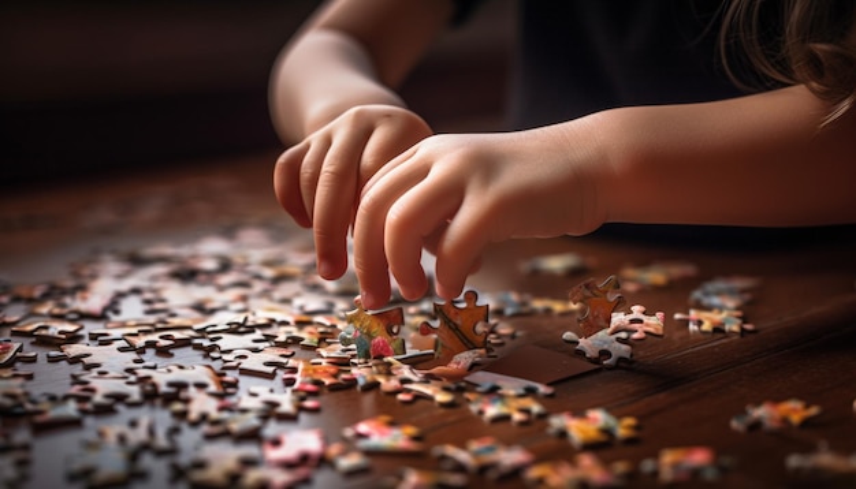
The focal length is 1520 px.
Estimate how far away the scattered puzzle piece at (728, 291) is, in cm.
60.6
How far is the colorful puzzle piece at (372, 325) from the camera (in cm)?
52.9
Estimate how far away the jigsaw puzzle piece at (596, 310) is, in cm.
52.9
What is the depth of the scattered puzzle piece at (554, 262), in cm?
66.4
